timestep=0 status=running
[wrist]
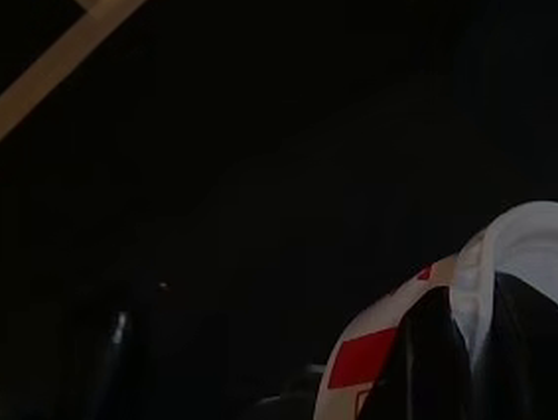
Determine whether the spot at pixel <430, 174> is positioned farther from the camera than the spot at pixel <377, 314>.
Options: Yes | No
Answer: Yes
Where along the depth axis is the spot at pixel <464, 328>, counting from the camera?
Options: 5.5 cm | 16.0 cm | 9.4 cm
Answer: 9.4 cm
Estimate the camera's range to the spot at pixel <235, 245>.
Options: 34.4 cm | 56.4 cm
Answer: 56.4 cm
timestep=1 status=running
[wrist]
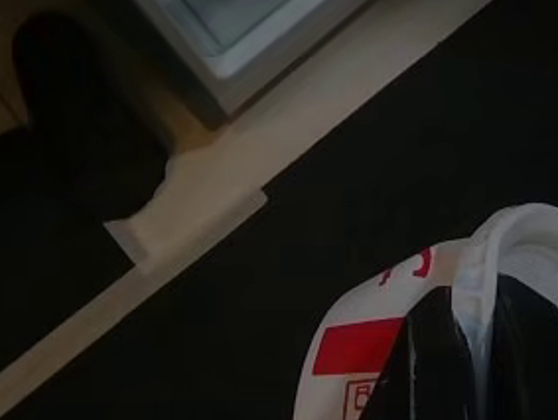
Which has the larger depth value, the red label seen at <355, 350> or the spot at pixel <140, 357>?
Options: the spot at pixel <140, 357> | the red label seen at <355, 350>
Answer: the spot at pixel <140, 357>
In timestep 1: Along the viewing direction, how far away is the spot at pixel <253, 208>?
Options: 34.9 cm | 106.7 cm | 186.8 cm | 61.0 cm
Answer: 61.0 cm
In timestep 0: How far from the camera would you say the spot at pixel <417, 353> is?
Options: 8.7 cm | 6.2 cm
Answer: 8.7 cm
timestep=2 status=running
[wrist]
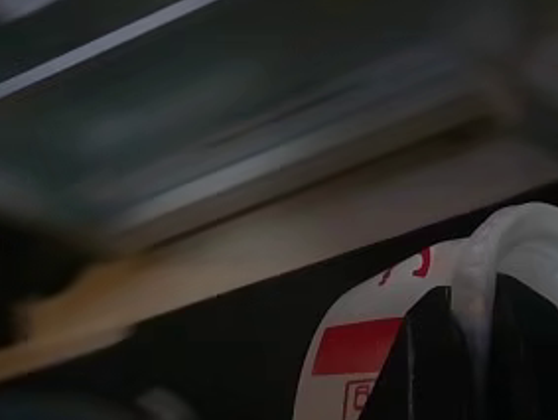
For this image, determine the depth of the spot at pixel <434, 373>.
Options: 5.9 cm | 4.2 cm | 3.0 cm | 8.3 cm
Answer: 8.3 cm
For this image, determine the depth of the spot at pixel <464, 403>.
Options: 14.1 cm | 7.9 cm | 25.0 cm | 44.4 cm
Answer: 7.9 cm
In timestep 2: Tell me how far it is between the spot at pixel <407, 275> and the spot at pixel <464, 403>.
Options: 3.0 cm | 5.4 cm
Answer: 5.4 cm
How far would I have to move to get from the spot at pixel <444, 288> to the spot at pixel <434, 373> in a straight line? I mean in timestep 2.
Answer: 2.3 cm
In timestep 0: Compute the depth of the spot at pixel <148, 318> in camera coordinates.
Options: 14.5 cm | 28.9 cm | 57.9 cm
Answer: 57.9 cm
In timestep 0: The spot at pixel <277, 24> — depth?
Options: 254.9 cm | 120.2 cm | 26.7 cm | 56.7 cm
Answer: 56.7 cm
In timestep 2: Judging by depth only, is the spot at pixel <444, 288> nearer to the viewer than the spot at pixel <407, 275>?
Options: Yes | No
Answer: Yes
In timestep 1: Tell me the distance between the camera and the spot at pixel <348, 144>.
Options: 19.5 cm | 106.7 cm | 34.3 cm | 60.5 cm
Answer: 60.5 cm
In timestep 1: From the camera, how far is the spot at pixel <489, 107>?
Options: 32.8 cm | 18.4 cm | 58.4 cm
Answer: 58.4 cm
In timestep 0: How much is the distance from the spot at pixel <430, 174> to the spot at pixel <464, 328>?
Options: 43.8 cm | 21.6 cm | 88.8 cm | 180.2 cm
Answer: 43.8 cm
